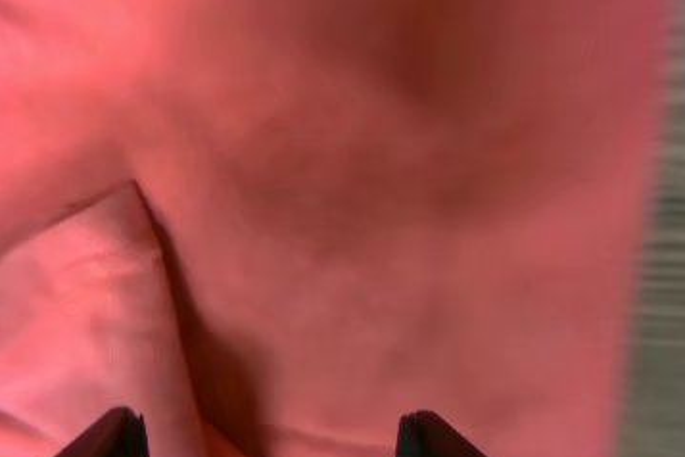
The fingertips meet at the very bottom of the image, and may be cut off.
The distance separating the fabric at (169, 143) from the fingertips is 8.9 centimetres.
